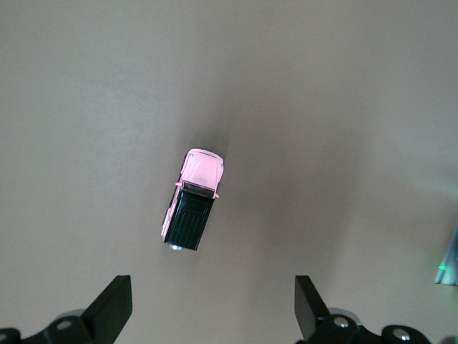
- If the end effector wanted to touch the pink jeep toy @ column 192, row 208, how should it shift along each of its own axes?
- Left: 3.7cm, up: 0.6cm and forward: 17.8cm
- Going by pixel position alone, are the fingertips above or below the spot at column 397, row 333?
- Above
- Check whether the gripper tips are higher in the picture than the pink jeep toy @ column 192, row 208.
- No
